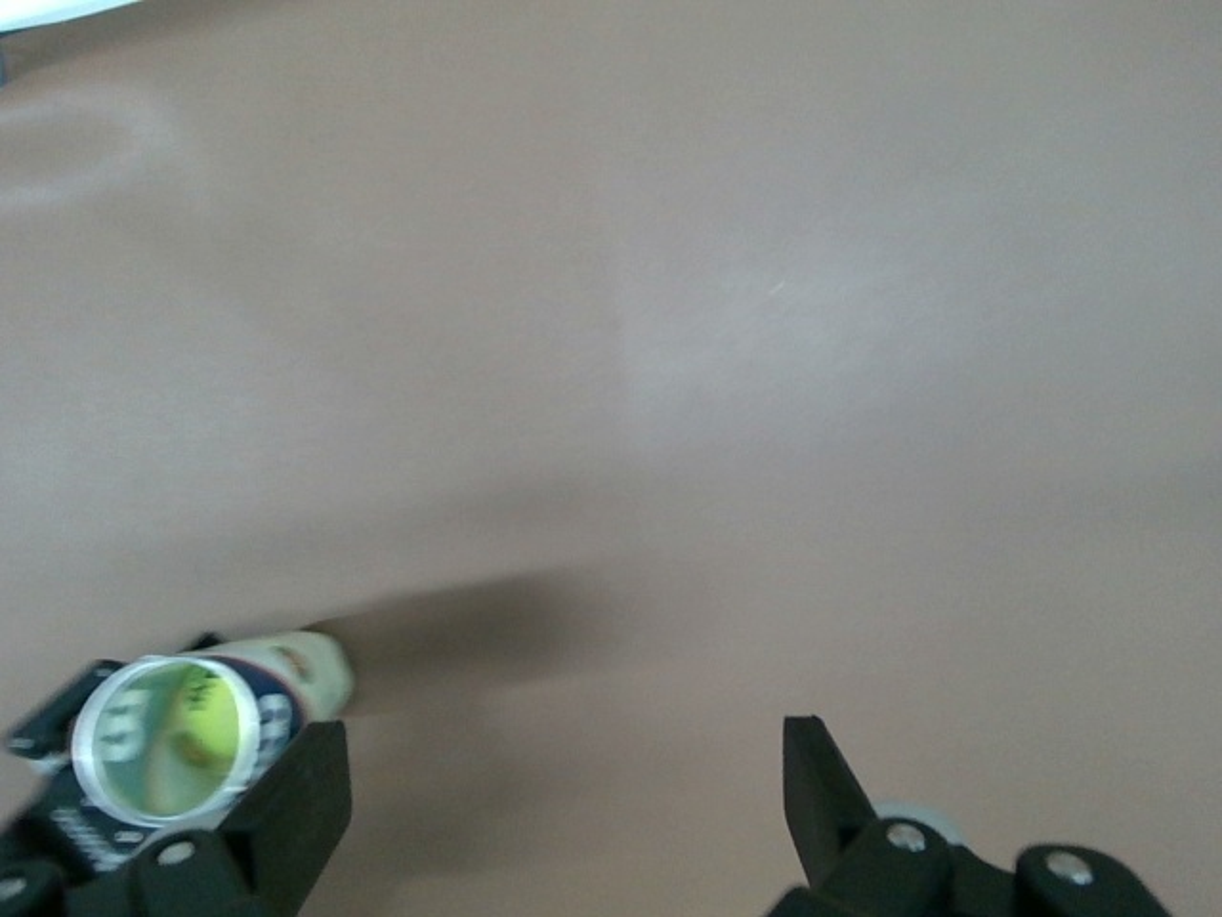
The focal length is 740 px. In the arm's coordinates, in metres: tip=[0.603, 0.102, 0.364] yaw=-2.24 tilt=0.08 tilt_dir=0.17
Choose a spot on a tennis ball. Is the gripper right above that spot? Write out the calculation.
Tennis ball: pixel (205, 707)
Going straight down, the gripper lands at: (626, 513)
Error right in the picture ≈ -0.224 m
Error up in the picture ≈ -0.086 m
Picture right, in the arm's axes = (cos(yaw), sin(yaw)) = (cos(-2.24), sin(-2.24)) = (-0.620, -0.784)
Picture up, in the arm's axes = (-sin(yaw), cos(yaw)) = (0.784, -0.620)
Move = error right × picture right + error up × picture up = -0.224 × (-0.620, -0.784) + (-0.086) × (0.784, -0.620) = (0.071, 0.229) m
New position = tip + move = (0.603, 0.102) + (0.071, 0.229) = (0.674, 0.331) m
Length of the move = √(0.071² + 0.229²) = 0.240 m
Lined up (within 0.02 m)? 0.240 ≥ 0.02, so no
